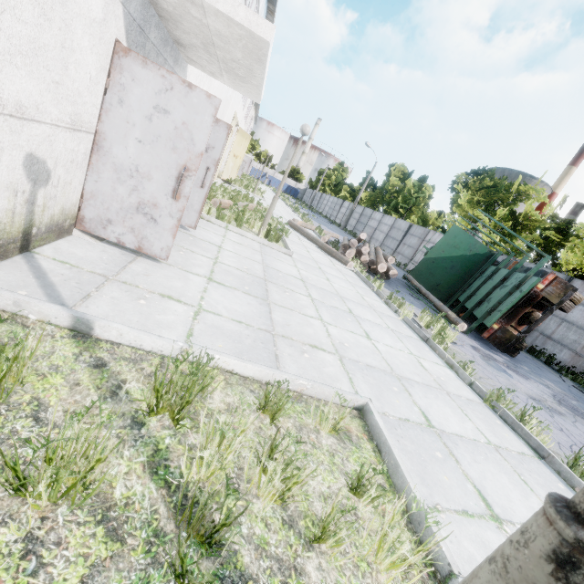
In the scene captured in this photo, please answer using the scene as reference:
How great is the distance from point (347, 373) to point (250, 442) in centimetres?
190

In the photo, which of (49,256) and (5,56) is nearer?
(5,56)

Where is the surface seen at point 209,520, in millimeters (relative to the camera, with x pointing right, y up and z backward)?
(-446, -1235, -1578)

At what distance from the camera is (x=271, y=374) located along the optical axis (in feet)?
9.17

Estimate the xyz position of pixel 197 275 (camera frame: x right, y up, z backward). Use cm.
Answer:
(-143, 26, -443)

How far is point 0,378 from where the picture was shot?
1.71 metres

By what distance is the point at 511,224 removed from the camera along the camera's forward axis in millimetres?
20750

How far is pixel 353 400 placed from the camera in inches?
120

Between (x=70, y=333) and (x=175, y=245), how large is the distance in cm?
311

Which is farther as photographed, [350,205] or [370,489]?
[350,205]

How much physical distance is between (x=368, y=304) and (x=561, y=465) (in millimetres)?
4548

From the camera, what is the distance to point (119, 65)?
10.5ft

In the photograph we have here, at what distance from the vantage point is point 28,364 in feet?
6.11

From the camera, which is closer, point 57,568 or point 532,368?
point 57,568

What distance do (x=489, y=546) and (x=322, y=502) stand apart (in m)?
1.48

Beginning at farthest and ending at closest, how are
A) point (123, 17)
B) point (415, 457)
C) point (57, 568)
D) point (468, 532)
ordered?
point (123, 17) > point (415, 457) > point (468, 532) > point (57, 568)

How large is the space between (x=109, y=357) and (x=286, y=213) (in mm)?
21287

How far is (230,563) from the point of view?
1.45m

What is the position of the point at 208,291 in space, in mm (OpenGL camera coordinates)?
(-1168, 6, -4086)

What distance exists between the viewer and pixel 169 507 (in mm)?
1548

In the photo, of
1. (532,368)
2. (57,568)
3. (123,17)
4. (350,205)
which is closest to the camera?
(57,568)

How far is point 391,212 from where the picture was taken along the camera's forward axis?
32.0 meters

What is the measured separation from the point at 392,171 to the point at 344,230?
10000mm
